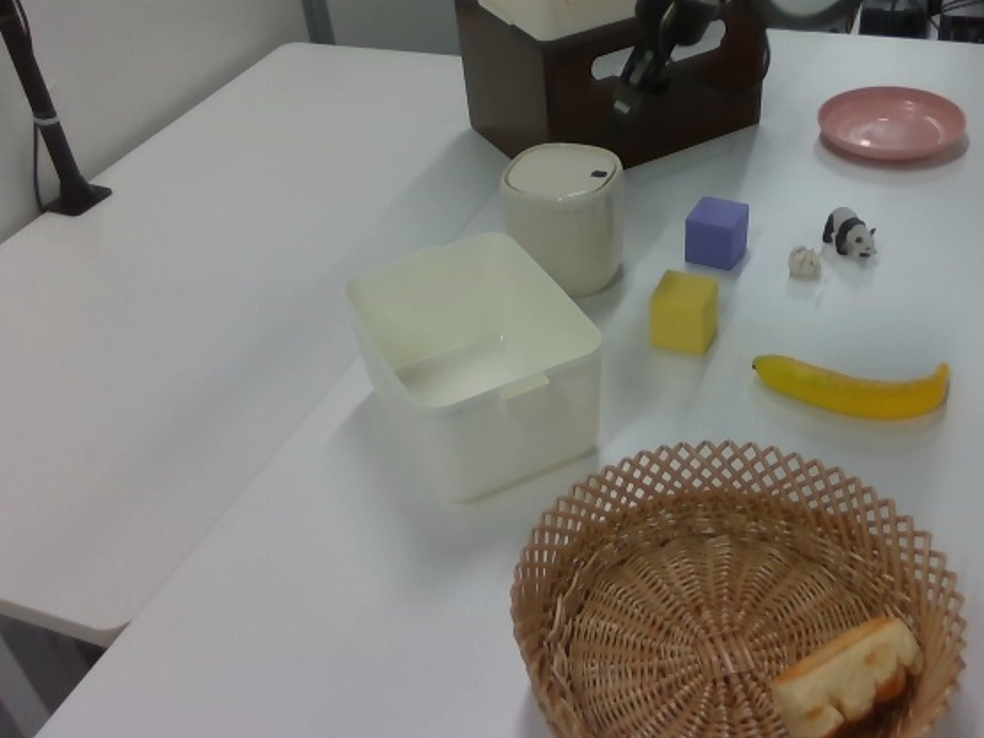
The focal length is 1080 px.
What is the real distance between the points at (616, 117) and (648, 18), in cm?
13.0
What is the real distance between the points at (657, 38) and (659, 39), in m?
0.002
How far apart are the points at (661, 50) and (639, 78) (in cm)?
3.4
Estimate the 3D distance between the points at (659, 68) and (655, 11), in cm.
6.8
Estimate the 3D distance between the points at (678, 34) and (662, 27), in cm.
1.7
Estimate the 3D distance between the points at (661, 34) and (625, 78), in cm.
5.4
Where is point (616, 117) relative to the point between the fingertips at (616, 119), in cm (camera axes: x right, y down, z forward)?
-0.1, 0.1, -1.7
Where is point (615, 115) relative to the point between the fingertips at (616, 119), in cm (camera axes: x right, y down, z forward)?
-0.3, -0.1, -1.7
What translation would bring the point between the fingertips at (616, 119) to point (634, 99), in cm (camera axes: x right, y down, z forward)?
1.5, -0.8, -6.7
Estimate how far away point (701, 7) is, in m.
1.021
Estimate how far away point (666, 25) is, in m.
1.033
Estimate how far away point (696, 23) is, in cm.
103.3
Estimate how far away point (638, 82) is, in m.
1.053
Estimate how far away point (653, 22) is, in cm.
103.7
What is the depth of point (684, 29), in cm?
103.4
